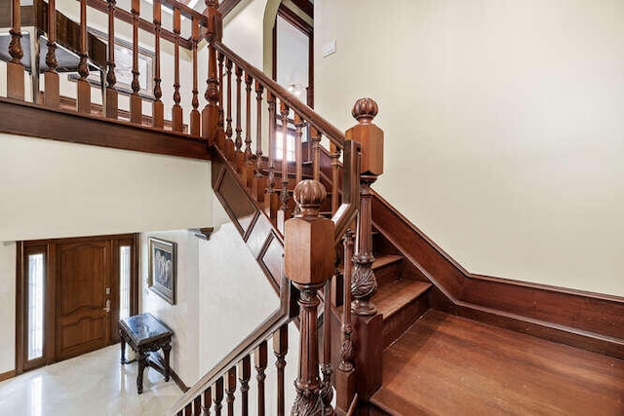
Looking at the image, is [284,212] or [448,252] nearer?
[284,212]

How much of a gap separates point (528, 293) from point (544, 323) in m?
0.15

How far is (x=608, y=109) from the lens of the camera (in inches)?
51.6

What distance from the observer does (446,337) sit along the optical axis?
1440 millimetres

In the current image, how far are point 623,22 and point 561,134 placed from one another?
498 mm

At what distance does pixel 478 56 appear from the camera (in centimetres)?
170

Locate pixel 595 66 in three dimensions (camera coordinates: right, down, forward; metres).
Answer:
(1.31, -0.65, 1.34)

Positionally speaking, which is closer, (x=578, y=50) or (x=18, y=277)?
(x=578, y=50)

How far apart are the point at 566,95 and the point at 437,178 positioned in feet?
2.40

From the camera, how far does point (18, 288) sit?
3715 mm

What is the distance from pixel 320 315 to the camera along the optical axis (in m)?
1.24

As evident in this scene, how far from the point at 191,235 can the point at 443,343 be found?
237cm

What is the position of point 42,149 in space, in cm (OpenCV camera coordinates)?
(-123, -27, 132)

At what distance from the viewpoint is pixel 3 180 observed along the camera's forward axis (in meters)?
1.24

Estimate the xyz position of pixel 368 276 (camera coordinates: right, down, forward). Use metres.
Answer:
(0.21, 0.25, 1.06)

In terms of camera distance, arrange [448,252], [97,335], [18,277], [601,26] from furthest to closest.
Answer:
1. [97,335]
2. [18,277]
3. [448,252]
4. [601,26]

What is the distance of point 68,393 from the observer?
11.3ft

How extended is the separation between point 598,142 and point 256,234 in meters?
1.74

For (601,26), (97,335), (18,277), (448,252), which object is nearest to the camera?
(601,26)

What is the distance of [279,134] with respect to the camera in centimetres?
375

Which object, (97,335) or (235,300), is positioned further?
(97,335)

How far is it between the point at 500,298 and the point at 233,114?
305 cm

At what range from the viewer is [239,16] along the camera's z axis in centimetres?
336
